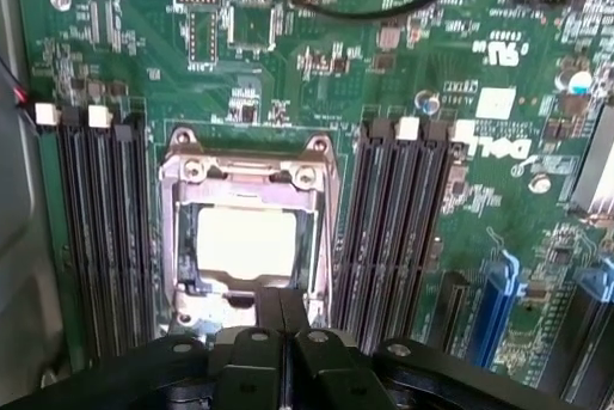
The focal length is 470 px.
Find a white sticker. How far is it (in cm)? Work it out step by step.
Location: (496, 99)
Edges: (478, 102), (512, 104)
Span in the image = √((512 - 478)² + (104 - 102)²) = 34 px
Actual span ≈ 1.3 cm
Distance from the camera = focal length · actual span / span in the image = 470 · 1.3 / 34 = 18.0 cm
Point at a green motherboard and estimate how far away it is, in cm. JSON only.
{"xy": [196, 48], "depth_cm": 18.4}
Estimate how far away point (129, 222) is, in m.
0.21
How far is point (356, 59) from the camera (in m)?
0.18
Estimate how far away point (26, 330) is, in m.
0.21
